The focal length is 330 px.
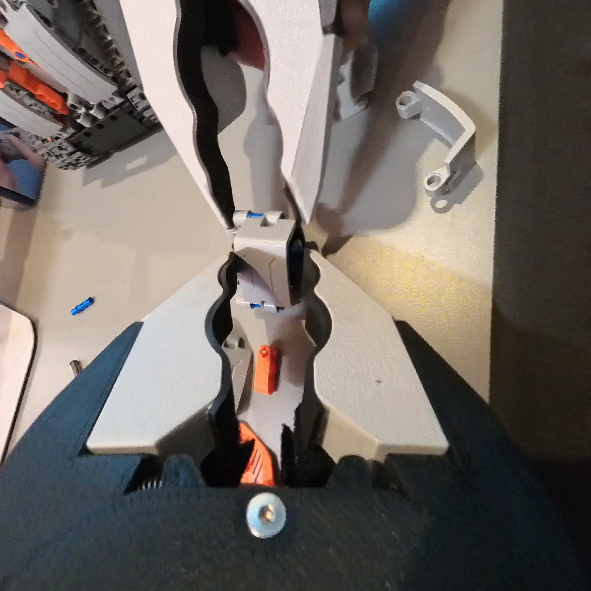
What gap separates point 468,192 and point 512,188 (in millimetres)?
19

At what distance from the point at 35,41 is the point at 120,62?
4.3 cm

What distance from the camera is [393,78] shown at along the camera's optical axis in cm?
16.0

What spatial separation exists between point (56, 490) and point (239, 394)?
0.109 metres

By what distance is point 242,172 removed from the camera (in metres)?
0.195

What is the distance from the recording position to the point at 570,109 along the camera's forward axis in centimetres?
11.0

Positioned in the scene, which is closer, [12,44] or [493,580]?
[493,580]

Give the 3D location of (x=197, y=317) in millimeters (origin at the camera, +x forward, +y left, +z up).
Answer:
(93, 29, -6)

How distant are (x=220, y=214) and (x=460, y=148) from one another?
0.318ft

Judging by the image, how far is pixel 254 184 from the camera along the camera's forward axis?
0.190 m

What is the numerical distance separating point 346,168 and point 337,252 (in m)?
0.043

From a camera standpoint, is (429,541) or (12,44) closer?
(429,541)

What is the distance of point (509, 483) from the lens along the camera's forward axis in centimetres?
6.1

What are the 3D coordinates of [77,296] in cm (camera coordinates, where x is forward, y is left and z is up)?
(25.6, 18.3, 0.0)

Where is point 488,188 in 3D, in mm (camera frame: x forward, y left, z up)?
(135, -75, 43)

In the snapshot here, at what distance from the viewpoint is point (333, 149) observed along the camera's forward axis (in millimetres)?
169

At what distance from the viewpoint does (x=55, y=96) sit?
20.7 cm

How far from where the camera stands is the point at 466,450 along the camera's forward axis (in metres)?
0.065

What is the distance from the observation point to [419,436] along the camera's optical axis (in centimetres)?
6.7

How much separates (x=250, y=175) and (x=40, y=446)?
6.63 inches
